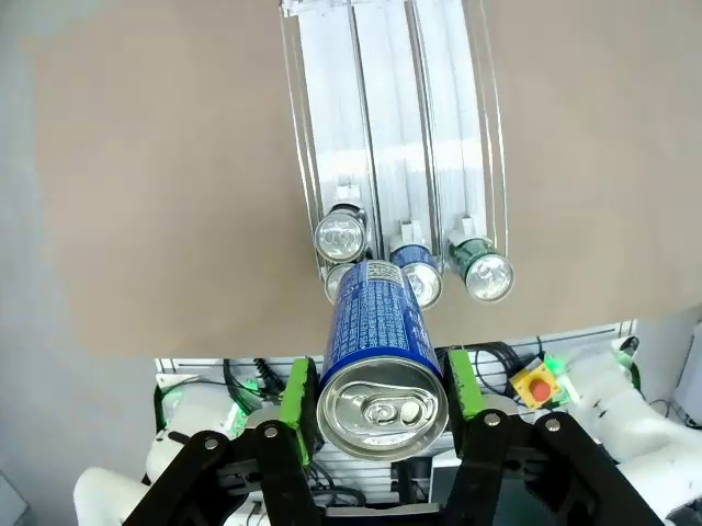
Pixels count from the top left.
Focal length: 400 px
Could you figure out which of the surface at <301, 38> and the surface at <437, 466> is farther away?
The surface at <437, 466>
Tell which is farther away: the surface at <126, 373> or the surface at <585, 318>.
The surface at <126, 373>
Is the surface at <354, 376> more in the foreground than the surface at <386, 27>?
Yes
Is the surface at <369, 104> out past 26 centimetres from the camera?
Yes
Measure the straight-line distance from the surface at <301, 38> to the surface at <354, 376>.
46.0 centimetres
